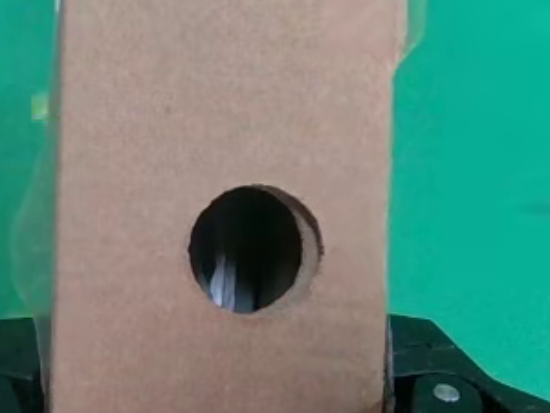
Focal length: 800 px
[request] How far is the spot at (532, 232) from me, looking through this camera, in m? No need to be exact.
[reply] 0.41
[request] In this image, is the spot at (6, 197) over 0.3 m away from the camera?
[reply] yes
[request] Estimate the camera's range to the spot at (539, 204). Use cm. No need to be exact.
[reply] 41
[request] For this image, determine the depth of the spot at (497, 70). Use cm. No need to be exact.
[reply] 42
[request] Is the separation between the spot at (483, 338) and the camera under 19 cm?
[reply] no
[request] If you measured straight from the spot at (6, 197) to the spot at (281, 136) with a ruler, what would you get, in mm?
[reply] 285
